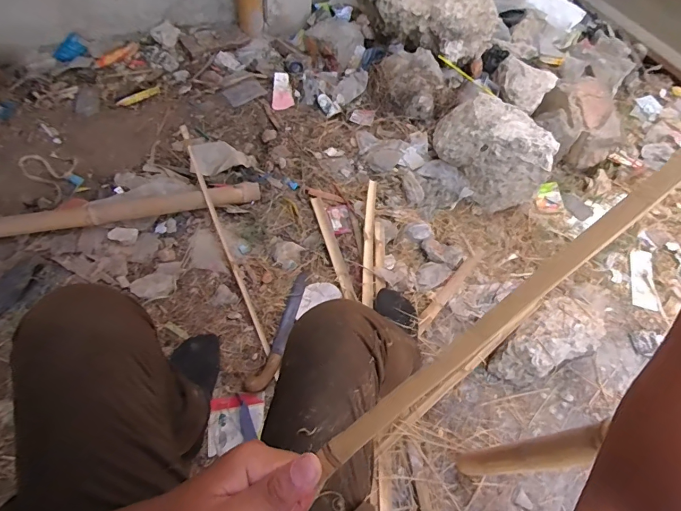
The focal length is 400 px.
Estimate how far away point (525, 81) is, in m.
1.301
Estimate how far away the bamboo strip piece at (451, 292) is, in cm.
106.3
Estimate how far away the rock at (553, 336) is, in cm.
98.2
